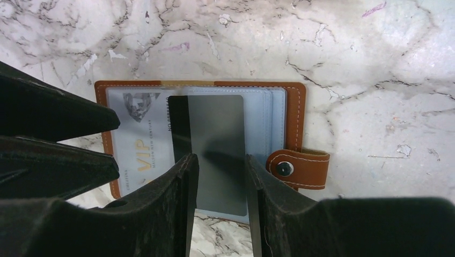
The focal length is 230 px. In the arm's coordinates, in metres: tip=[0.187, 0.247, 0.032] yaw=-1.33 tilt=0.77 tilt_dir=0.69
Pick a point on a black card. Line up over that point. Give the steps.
Black card: pixel (207, 119)
Going straight down, the gripper lands at: (226, 155)
Gap right in the image ≈ -0.012 m
Gap up in the image ≈ 0.025 m
Image right, in the arm's axes = (cos(yaw), sin(yaw)) = (cos(-1.33), sin(-1.33)) = (0.238, -0.971)
Image up, in the arm's axes = (-sin(yaw), cos(yaw)) = (0.971, 0.238)
Move = gap right × image right + gap up × image up = -0.012 × (0.238, -0.971) + 0.025 × (0.971, 0.238) = (0.021, 0.018) m
Target = tip + move = (0.187, 0.247) + (0.021, 0.018) = (0.208, 0.265) m
Distance to move = √(0.021² + 0.018²) = 0.028 m
Lined up before moving (within 0.02 m)? 0.028 ≥ 0.02, so no
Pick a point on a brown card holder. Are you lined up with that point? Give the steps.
Brown card holder: pixel (298, 164)
Going straight down, the gripper lands at: (226, 155)
Gap right in the image ≈ 0.047 m
Gap up in the image ≈ 0.003 m
Image right, in the arm's axes = (cos(yaw), sin(yaw)) = (cos(-1.33), sin(-1.33)) = (0.238, -0.971)
Image up, in the arm's axes = (-sin(yaw), cos(yaw)) = (0.971, 0.238)
Move = gap right × image right + gap up × image up = 0.047 × (0.238, -0.971) + 0.003 × (0.971, 0.238) = (0.014, -0.045) m
Target = tip + move = (0.187, 0.247) + (0.014, -0.045) = (0.201, 0.202) m
Distance to move = √(0.014² + (-0.045)²) = 0.047 m
Lined up (within 0.02 m)? 0.047 ≥ 0.02, so no
